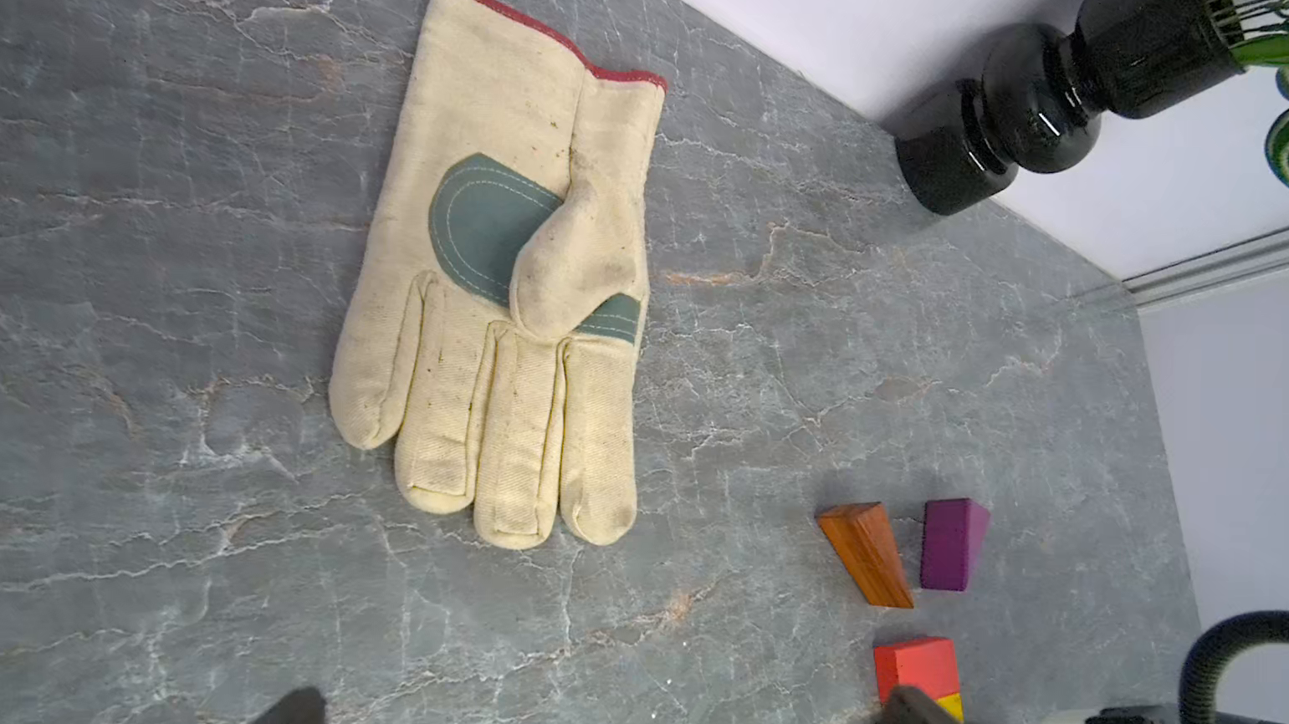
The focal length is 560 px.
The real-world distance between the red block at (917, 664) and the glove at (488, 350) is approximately 30.7 cm.
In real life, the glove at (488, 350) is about 24.3 cm long.
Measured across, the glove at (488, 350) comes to 13.2 cm.
